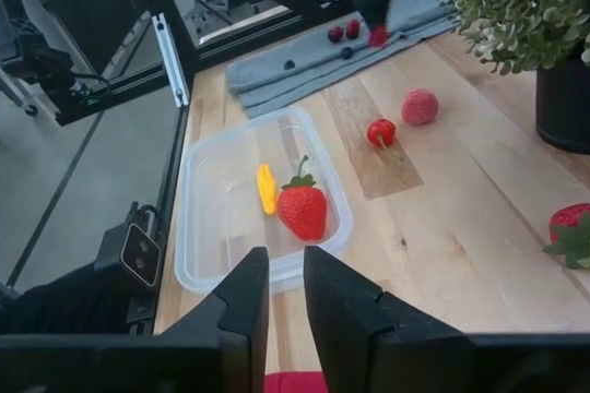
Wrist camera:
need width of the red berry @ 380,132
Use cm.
2.7
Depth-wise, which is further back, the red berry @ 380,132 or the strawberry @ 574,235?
red berry
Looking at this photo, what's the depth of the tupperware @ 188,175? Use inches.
12.3
